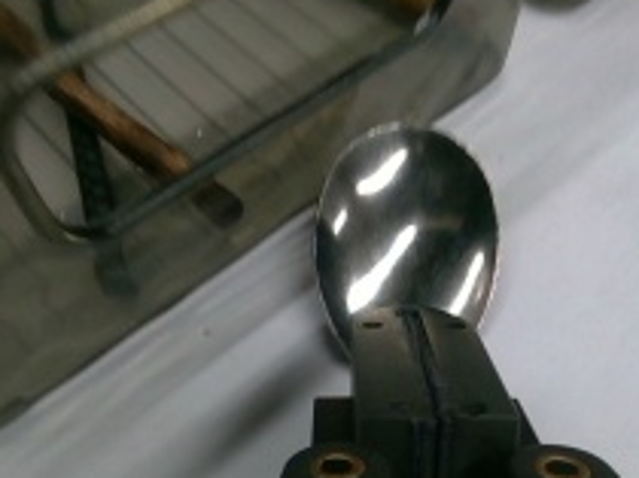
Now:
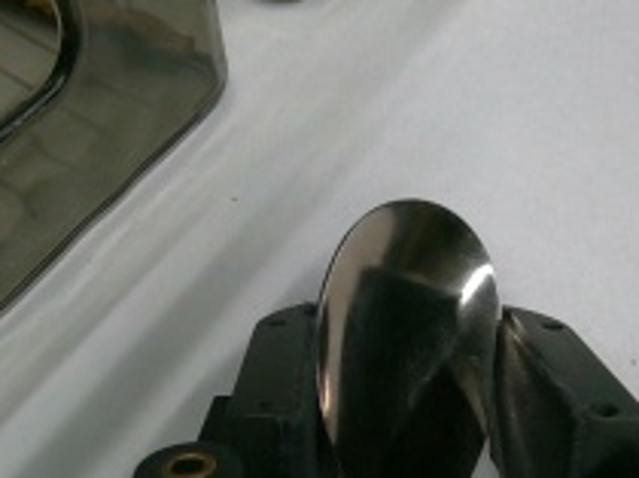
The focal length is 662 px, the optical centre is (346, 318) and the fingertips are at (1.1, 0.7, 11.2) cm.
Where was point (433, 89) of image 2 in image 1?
out of view
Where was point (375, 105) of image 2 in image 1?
[623, 106]
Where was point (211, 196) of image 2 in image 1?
[483, 152]
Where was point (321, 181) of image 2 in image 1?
[574, 158]
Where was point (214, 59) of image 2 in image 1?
[500, 48]
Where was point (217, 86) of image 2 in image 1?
[497, 69]
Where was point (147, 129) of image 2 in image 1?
[448, 89]
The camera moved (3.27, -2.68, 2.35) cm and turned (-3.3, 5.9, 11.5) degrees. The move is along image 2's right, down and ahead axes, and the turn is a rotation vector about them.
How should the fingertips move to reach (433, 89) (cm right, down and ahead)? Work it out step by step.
Same point in image 1: out of view, so can't triangulate
Estimated depth ≈ 14.2 cm
Right of the camera = (x − centre x) × depth / focal length = (433 − 346) × 14.2 / 662 = 1.9 cm
Down from the camera = (y − centre y) × depth / focal length = (89 − 318) × 14.2 / 662 = -4.9 cm
From the fingertips = (right, down, depth) − fingertips = (1.9, -4.9, 14.2) − (1.1, 0.7, 11.2) = (0.8, -5.6, 3.0) cm
Is that point where the fingertips would close? no
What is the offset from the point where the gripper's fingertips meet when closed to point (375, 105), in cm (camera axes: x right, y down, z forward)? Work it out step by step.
Same point in image 1: (623, 106)
Lens distortion: small
Without the rotation = (623, 106) rotated by (3.3, -5.9, -11.5) degrees = (501, 27)
Parallax in x = 501 − 375 = 126 px
Pixels from centre = 501 − 346 = 155 px
Depth = (focal length × move right − pixels from centre × move ahead) / parallax = (662 × 3.27 − 155 × 2.35) / 126 = (2164.74 − 364.25) / 126 = 1800.49 / 126 = 14.3 cm
Right of the camera = (x − centre x) × depth / focal length = (375 − 346) × 14.3 / 662 = 0.6 cm
Down from the camera = (y − centre y) × depth / focal length = (105 − 318) × 14.3 / 662 = -4.6 cm
From the fingertips = (right, down, depth) − fingertips = (0.6, -4.6, 14.3) − (1.1, 0.7, 11.2) = (-0.5, -5.3, 3.1) cm
Is that point where the fingertips would close? no
